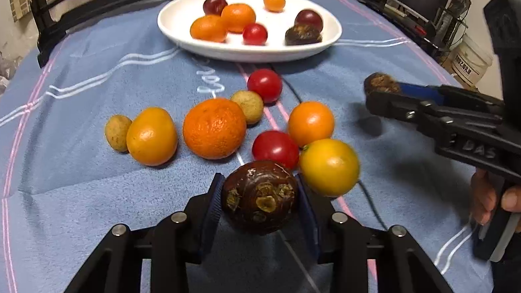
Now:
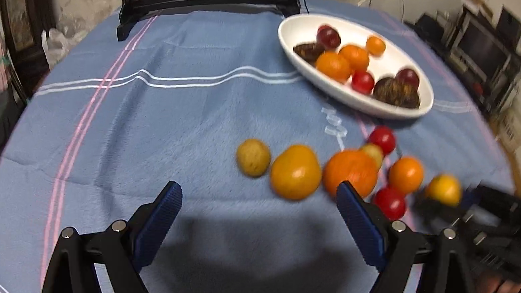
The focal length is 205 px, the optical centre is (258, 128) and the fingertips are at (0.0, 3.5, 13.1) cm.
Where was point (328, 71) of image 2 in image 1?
[198, 34]
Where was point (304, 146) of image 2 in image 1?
[153, 107]
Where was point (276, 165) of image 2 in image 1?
[128, 133]
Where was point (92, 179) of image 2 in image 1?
[17, 186]
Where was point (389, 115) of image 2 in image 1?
[272, 56]
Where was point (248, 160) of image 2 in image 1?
[109, 135]
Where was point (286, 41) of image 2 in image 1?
[164, 21]
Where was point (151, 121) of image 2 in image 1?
[55, 127]
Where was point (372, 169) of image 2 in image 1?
[230, 112]
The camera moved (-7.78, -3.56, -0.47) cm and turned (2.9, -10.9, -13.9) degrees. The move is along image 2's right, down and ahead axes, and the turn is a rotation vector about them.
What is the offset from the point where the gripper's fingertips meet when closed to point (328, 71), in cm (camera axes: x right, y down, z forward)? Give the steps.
In image 1: (198, 34)
Lens distortion: too large to triangulate
Depth by eye: about 21.5 cm
Right of the camera: about 7.9 cm
Down from the camera: about -6.4 cm
Offset = (right, down, depth) - fingertips = (7.9, -6.4, 21.5) - (0.0, 3.5, 13.1) = (7.9, -9.9, 8.4) cm
Between the fingers? no
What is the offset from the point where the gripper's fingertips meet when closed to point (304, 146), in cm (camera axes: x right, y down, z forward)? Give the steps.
In image 1: (153, 107)
Lens distortion: too large to triangulate
Depth by eye: about 15.0 cm
Right of the camera = (x - centre x) * depth / focal length = (304 - 258) * 15.0 / 205 = 3.4 cm
Down from the camera = (y - centre y) * depth / focal length = (146 - 128) * 15.0 / 205 = 1.3 cm
Offset = (right, down, depth) - fingertips = (3.4, 1.3, 15.0) - (0.0, 3.5, 13.1) = (3.4, -2.2, 1.9) cm
Between the fingers? no
